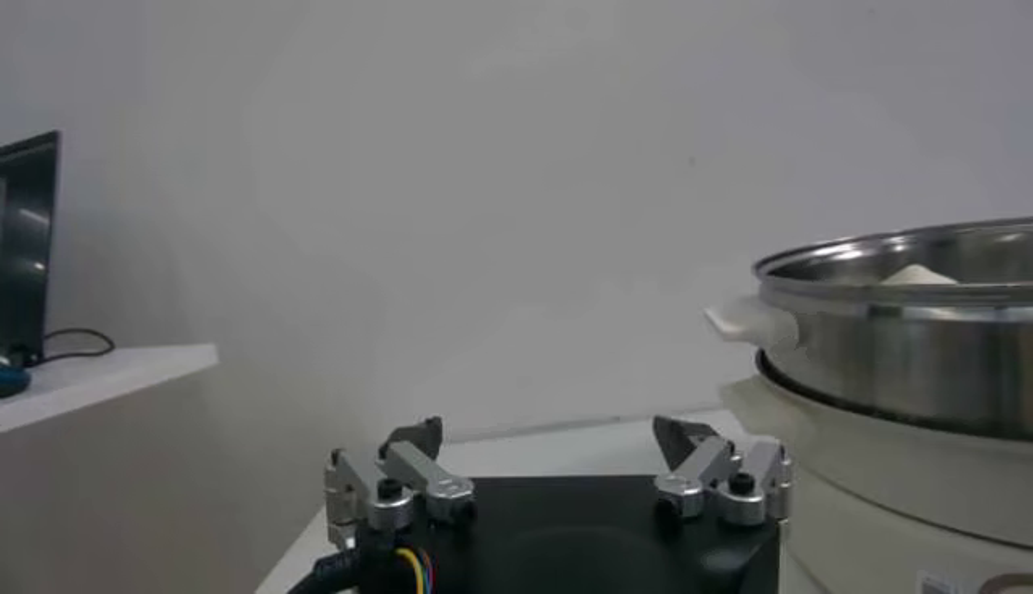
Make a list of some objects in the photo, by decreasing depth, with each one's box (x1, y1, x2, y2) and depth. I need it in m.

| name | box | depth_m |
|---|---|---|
| black monitor | [0, 132, 60, 366] | 0.600 |
| white food piece | [881, 265, 959, 286] | 0.397 |
| dark blue computer mouse | [0, 365, 31, 399] | 0.379 |
| white electric cooker | [721, 376, 1033, 594] | 0.298 |
| silver metal steamer pot | [707, 218, 1033, 441] | 0.252 |

